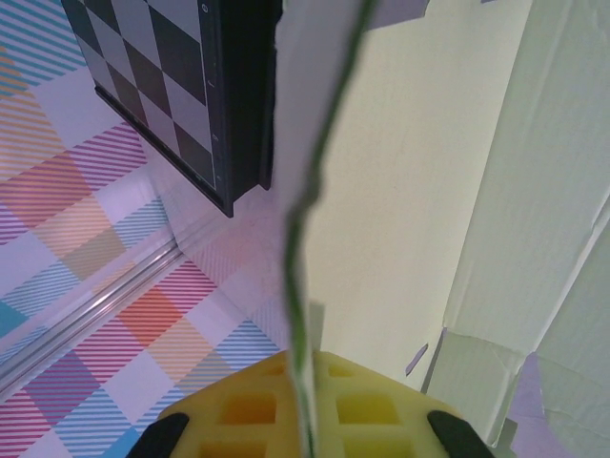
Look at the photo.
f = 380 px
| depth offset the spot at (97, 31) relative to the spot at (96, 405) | -368 mm |
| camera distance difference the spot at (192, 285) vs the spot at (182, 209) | 207 mm |
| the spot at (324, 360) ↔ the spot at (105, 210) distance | 555 mm |
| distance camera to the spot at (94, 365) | 651 mm |
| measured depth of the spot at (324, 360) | 84 mm |
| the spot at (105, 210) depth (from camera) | 551 mm |
